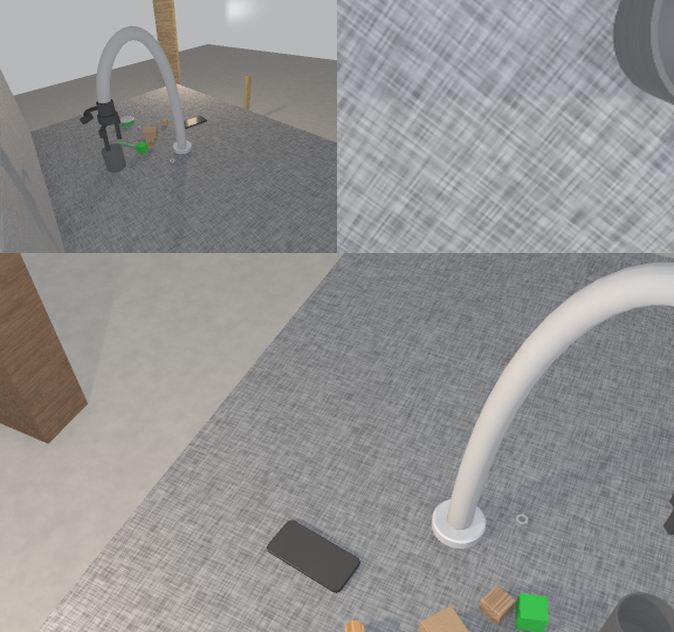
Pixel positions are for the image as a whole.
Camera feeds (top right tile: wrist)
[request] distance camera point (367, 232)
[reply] Roughly 0.311 meters.
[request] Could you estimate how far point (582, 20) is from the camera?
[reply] Roughly 0.268 meters.
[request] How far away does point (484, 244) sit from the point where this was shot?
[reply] Roughly 0.305 meters.
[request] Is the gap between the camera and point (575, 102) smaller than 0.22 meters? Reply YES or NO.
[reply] NO.
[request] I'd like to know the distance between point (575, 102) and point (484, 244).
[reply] Roughly 0.129 meters.
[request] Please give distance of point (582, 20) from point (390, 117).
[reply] Roughly 0.147 meters.
